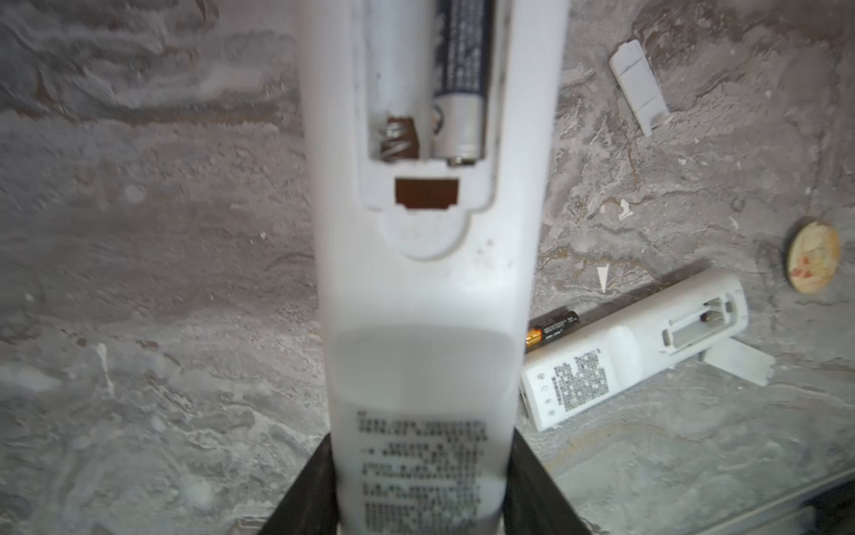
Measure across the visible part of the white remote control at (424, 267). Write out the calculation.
Real size ≈ 4.5 cm
Edge pixels: (316, 267), (535, 267)
Size in pixels = 535 - 316 = 219 px
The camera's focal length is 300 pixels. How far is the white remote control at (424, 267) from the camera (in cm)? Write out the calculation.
Distance from the camera = focal length · real size / size in pixels = 300 · 4.5 / 219 = 6.2 cm
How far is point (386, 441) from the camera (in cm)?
7.1
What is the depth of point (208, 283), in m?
0.179
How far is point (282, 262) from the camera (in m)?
0.184
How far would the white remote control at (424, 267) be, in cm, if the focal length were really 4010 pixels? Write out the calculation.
Distance from the camera = focal length · real size / size in pixels = 4010 · 4.5 / 219 = 82.4 cm
